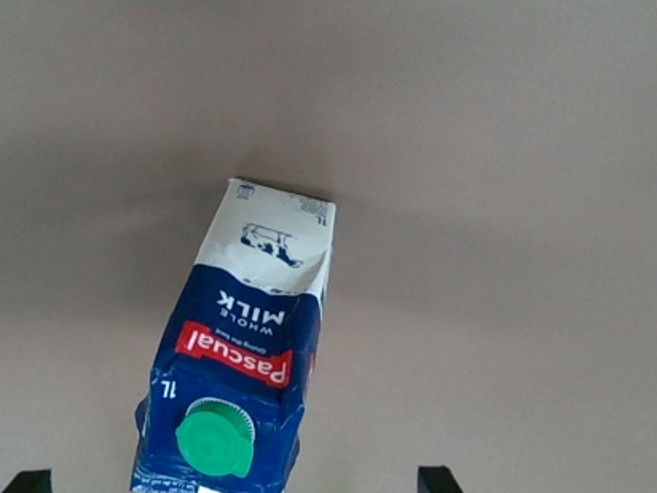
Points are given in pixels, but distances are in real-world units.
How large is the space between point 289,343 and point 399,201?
0.539 feet

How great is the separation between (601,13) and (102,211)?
34.4cm

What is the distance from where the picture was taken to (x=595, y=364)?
48.7cm

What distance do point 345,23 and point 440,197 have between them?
13.1 cm

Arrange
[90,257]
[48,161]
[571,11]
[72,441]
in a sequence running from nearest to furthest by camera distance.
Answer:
[571,11] → [48,161] → [90,257] → [72,441]

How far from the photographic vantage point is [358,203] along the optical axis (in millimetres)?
428

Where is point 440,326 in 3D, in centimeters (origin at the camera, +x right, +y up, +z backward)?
(8.4, -6.0, -47.5)

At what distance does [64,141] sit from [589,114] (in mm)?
342

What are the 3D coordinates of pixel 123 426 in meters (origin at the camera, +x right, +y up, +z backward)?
(-0.186, -0.163, -0.543)

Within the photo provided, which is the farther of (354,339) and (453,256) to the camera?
(354,339)

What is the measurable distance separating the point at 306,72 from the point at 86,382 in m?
0.326

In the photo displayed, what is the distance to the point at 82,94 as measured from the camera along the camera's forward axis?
395mm

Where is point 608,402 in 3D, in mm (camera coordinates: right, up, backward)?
(221, -124, -505)

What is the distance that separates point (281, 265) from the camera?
13.72 inches

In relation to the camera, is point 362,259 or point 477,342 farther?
point 477,342

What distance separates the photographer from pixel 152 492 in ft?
0.921

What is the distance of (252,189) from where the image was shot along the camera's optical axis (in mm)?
410

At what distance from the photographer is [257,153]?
0.412 meters

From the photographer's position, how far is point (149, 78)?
1.276 feet

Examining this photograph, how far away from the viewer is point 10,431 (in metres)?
0.551

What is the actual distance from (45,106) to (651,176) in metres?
0.399

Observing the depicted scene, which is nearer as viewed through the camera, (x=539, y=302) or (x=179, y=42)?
(x=179, y=42)

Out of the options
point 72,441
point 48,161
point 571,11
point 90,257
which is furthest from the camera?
point 72,441
